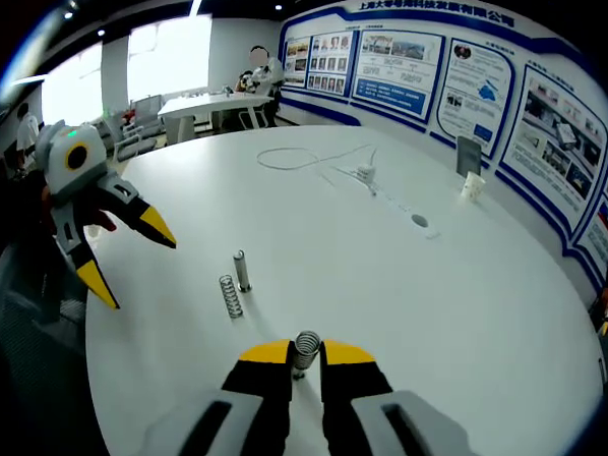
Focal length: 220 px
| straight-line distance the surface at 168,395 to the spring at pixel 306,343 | 16.1cm. |
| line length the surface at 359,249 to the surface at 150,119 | 347.6cm. |
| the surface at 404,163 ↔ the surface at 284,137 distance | 42.6cm. |
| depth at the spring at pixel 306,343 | 11.2cm. |
